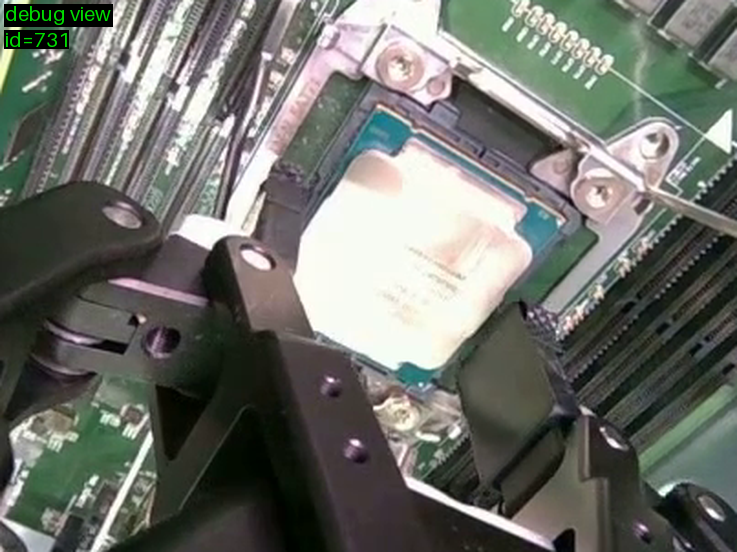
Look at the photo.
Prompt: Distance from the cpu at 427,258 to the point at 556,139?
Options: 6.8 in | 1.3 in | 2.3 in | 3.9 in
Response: 1.3 in

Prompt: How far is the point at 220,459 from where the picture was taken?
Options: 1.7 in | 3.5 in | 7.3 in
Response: 3.5 in

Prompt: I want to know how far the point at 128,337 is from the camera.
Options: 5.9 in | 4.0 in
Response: 4.0 in

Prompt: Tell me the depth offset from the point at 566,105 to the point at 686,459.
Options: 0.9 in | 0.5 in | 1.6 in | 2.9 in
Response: 1.6 in

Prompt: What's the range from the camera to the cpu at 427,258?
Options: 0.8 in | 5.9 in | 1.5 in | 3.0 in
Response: 5.9 in

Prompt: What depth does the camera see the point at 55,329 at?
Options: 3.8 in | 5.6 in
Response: 3.8 in

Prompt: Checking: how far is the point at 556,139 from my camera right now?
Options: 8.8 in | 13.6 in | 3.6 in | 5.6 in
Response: 5.6 in

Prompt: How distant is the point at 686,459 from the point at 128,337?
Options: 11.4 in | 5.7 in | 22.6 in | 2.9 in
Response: 5.7 in

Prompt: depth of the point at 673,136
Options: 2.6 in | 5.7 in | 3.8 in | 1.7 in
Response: 5.7 in

